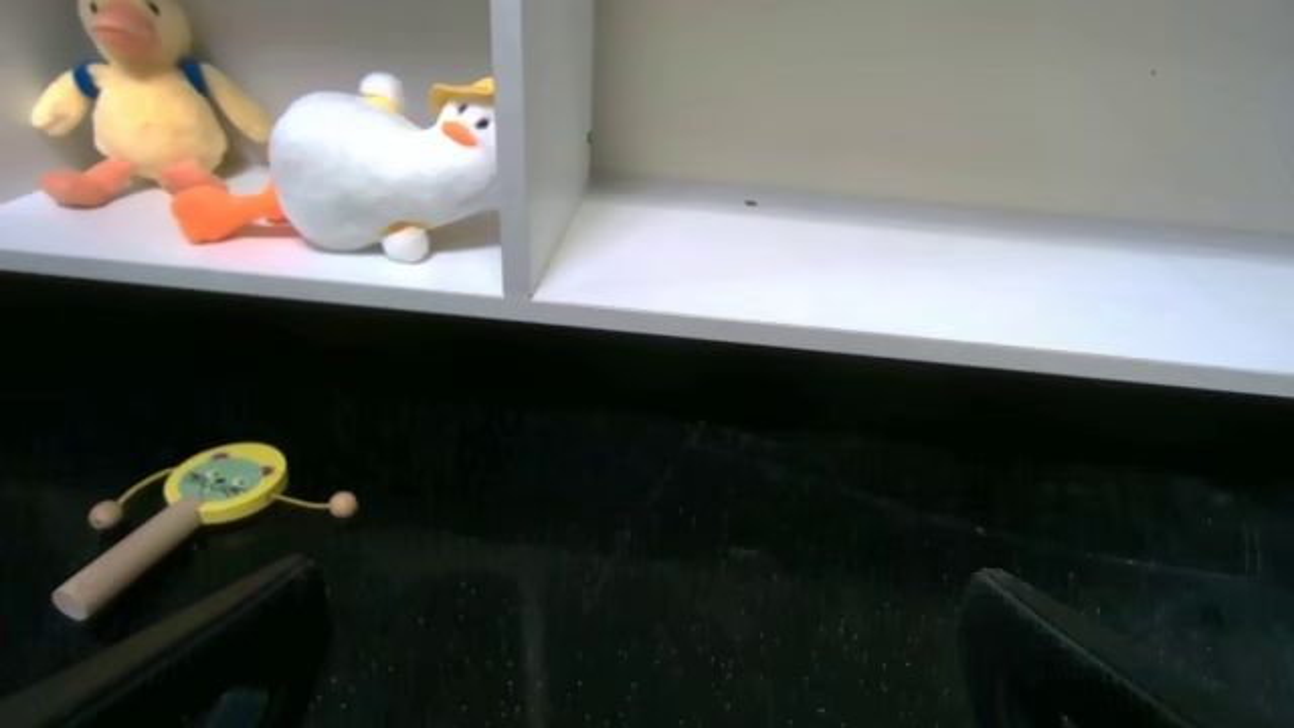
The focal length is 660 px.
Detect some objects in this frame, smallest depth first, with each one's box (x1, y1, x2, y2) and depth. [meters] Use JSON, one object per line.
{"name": "yellow rattle drum", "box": [53, 443, 358, 621], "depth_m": 0.305}
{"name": "white duck plush toy", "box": [172, 75, 497, 263], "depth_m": 0.318}
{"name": "white shelf", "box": [0, 190, 501, 311], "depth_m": 0.344}
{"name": "white shelf", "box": [536, 186, 1294, 396], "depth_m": 0.353}
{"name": "yellow duck plush toy", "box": [30, 0, 271, 208], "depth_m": 0.378}

